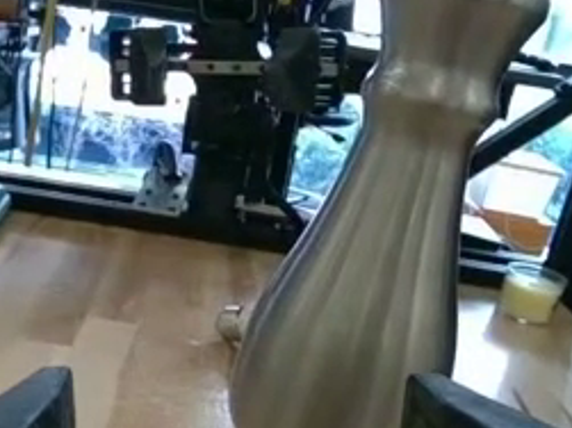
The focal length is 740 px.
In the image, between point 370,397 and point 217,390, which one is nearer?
point 370,397

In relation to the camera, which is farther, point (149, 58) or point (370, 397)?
point (149, 58)

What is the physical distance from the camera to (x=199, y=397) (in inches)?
18.44

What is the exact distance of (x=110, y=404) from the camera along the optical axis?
437 millimetres

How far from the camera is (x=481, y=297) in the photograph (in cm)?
79.5

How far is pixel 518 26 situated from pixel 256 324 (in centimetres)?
9.9

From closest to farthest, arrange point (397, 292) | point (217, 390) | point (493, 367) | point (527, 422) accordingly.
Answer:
point (527, 422)
point (397, 292)
point (217, 390)
point (493, 367)

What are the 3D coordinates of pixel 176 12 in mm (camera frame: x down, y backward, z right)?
(-292, -1086, -162)

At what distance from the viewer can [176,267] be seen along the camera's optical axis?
0.685 m

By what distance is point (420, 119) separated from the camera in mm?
190

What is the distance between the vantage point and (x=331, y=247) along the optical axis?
0.196 metres

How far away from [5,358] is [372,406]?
0.336 meters

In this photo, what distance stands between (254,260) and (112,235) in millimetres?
145

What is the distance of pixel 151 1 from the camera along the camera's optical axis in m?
1.078

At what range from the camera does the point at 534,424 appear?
0.086m

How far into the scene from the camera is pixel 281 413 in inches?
7.85

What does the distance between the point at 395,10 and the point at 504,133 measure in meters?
0.660

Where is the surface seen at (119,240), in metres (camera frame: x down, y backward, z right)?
(0.026, -0.728, -0.168)

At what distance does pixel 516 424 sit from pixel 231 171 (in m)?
0.676

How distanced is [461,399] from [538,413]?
0.505 meters

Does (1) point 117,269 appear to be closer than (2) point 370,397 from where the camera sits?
No

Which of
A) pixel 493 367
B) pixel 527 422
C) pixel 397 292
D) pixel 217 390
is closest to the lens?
pixel 527 422

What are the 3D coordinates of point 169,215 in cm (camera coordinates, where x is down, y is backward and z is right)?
(0.1, -76.7, -12.3)
